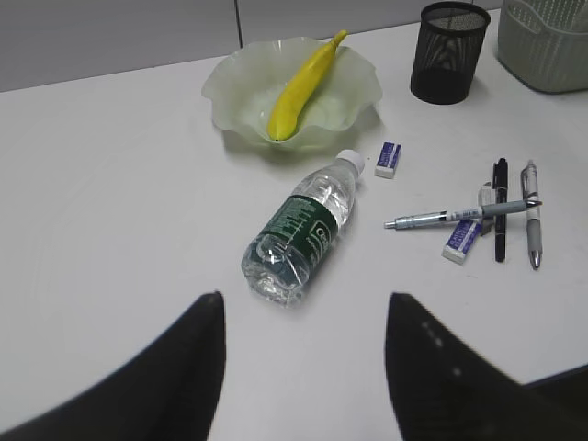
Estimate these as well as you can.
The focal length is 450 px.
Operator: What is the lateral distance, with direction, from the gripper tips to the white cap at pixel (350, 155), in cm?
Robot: right 5.1
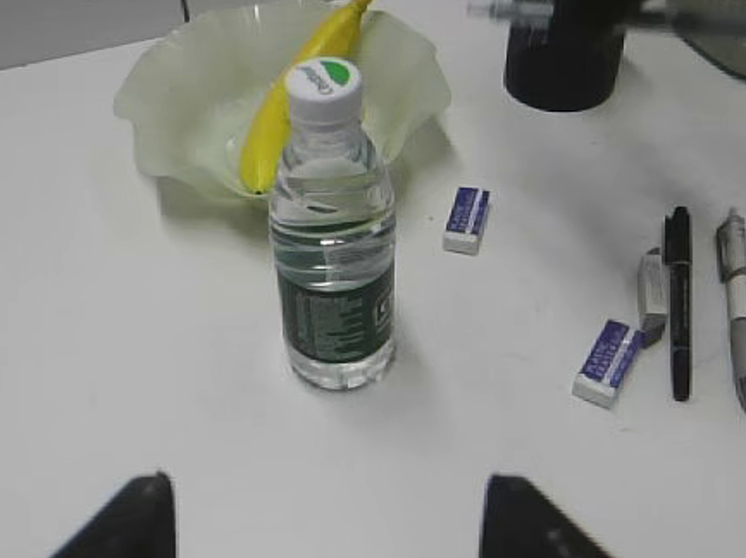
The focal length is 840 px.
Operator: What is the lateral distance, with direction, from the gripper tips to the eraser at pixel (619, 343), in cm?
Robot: right 15.7
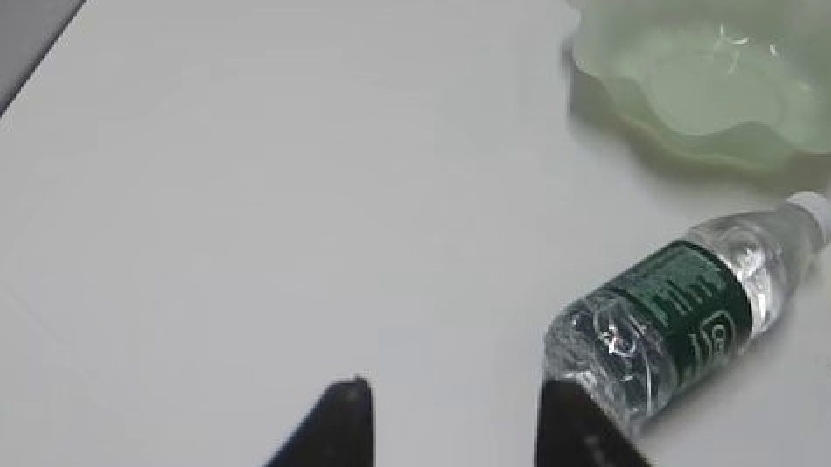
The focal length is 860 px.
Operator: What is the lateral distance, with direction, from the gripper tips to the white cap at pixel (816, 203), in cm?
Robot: right 18.4
